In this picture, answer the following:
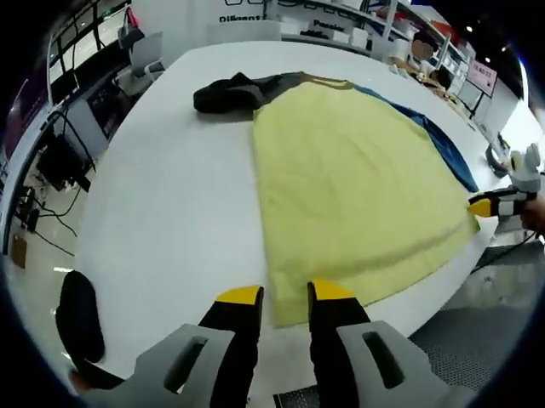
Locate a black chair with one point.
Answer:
(82,314)

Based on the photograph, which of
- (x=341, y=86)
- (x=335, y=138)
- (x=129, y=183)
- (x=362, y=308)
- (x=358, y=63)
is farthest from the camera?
(x=358, y=63)

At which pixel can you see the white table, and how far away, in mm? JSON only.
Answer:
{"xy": [169, 212], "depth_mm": 150}

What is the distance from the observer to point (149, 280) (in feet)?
0.381

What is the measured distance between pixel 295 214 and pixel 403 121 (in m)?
0.327

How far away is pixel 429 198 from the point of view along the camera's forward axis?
0.180m

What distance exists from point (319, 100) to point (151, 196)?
0.946 ft

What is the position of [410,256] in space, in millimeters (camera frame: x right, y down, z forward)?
(133, 52, 138)

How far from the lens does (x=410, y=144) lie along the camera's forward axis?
23.9cm

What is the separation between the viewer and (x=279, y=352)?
3.92 inches

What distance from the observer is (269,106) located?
0.241 meters

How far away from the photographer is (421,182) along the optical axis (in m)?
0.193

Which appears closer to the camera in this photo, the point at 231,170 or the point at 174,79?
the point at 231,170

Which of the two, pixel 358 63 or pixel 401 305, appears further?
pixel 358 63

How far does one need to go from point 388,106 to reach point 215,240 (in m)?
0.419

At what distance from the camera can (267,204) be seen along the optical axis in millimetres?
161

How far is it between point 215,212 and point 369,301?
0.506ft

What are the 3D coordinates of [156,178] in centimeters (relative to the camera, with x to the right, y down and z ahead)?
(-13.5, -2.8, 16.9)

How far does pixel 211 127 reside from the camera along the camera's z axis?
21.6cm
